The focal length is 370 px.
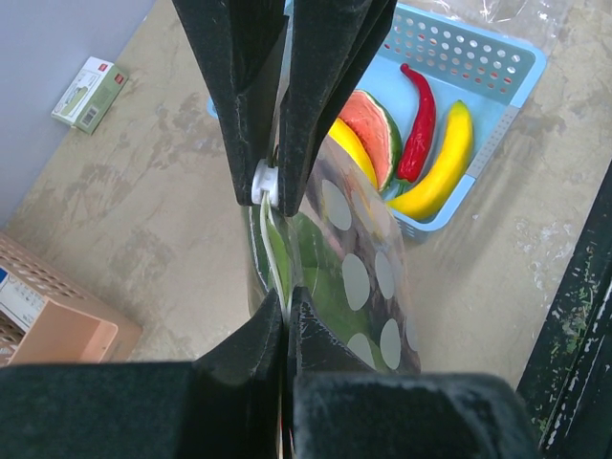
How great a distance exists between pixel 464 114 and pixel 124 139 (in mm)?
470

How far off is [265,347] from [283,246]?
5.2cm

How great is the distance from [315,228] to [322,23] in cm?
9.6

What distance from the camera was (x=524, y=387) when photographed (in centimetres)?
35.3

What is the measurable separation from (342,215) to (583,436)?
0.314 metres

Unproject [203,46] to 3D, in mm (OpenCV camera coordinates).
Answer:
(-26, -45, 90)

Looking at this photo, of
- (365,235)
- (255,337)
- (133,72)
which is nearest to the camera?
(255,337)

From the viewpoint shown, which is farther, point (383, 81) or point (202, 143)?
point (202, 143)

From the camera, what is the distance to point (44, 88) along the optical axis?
54.2 cm

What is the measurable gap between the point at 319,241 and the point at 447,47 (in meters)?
0.346

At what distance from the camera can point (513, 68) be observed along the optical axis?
0.372 meters

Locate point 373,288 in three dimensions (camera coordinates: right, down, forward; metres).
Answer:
(0.034, 0.030, 0.203)

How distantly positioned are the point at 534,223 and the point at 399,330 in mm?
245

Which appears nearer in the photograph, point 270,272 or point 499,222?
point 270,272

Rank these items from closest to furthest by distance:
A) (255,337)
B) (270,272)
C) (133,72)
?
1. (255,337)
2. (270,272)
3. (133,72)

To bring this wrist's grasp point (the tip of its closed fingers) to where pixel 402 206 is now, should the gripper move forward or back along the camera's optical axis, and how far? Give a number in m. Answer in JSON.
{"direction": "forward", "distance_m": 0.240}

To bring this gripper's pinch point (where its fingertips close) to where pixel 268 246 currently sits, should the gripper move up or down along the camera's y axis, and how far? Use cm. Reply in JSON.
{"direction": "up", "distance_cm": 2.0}

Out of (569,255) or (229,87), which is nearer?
(229,87)

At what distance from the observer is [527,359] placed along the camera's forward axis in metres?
0.349

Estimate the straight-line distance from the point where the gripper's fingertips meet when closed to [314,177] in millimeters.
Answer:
57

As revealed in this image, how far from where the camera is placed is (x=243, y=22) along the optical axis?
87 millimetres

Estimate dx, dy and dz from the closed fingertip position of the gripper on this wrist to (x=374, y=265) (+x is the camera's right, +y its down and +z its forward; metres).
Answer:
(0.044, -0.006, 0.063)

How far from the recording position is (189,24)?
87mm

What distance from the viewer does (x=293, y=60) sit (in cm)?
8.8

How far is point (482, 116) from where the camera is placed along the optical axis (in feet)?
1.387

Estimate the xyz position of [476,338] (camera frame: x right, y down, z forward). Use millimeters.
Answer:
(164, 104, 365)

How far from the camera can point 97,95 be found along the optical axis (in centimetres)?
55.4
